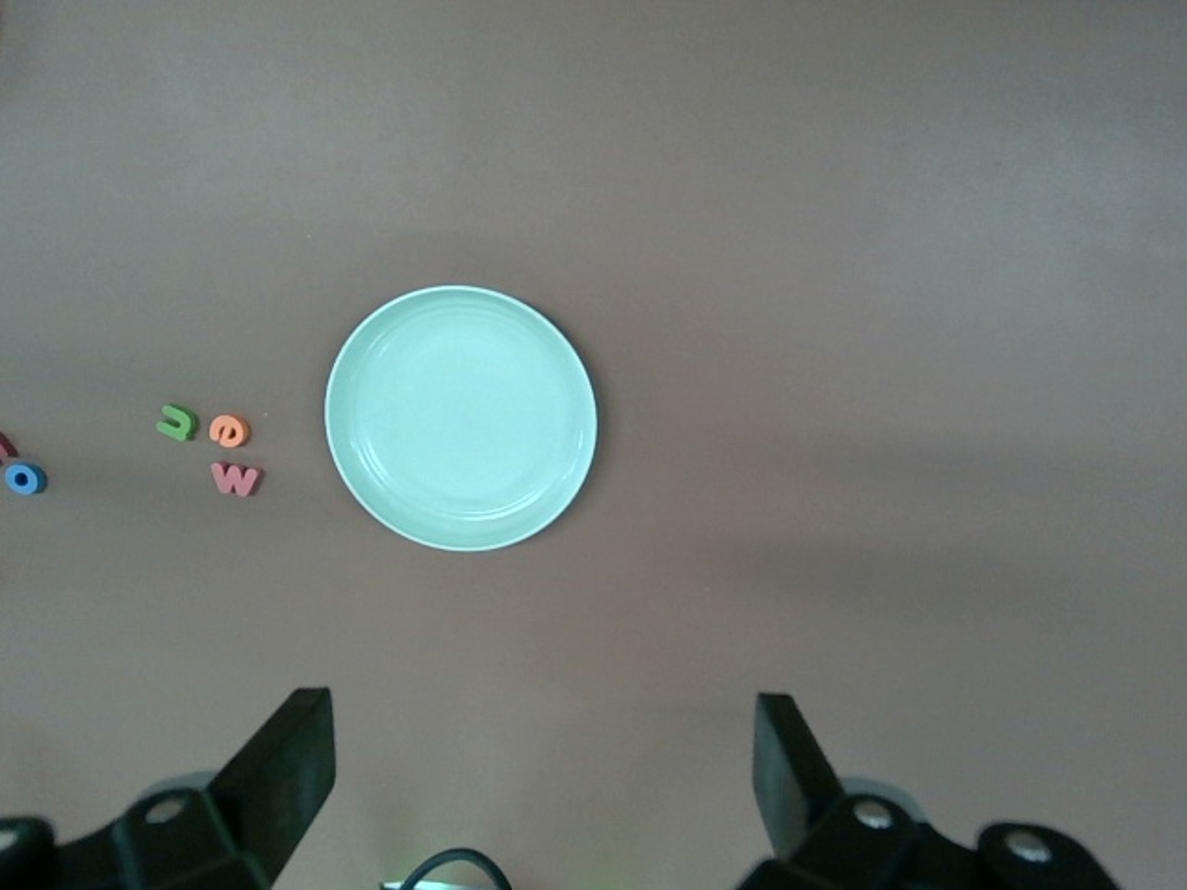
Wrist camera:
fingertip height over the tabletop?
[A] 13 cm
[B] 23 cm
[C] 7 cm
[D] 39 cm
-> [D] 39 cm
